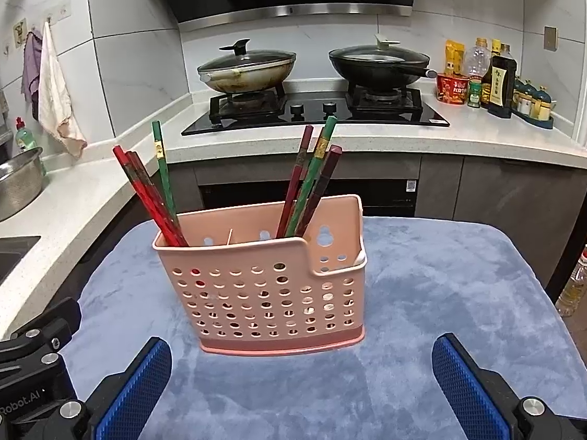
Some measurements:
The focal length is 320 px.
Q1. If the image were mirrored left-to-right, which side would the green chopstick @ 157,126 be on relative to the red chopstick @ 307,131, left or right?
A1. right

Q2. Suppose the left side of the image were blacked out. Would the green chopstick @ 157,126 be hidden?
A2. yes

